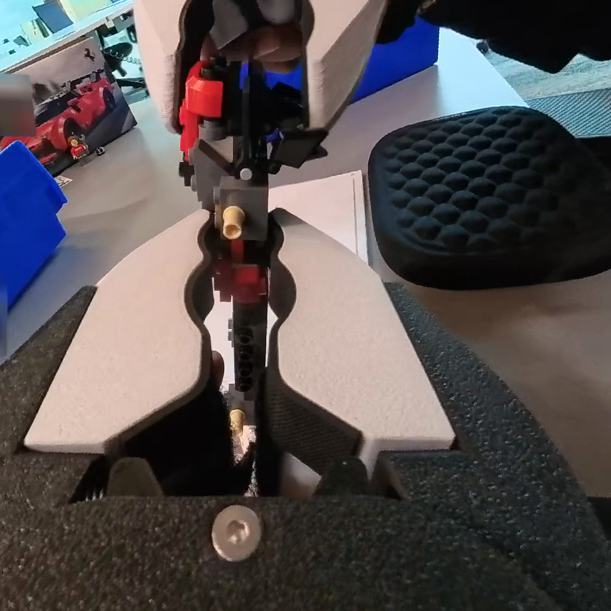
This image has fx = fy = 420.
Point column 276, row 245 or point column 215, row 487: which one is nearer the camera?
Point column 276, row 245
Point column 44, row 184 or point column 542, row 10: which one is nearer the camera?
Point column 542, row 10
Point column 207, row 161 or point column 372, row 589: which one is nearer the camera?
Point column 372, row 589
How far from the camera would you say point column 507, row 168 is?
268mm
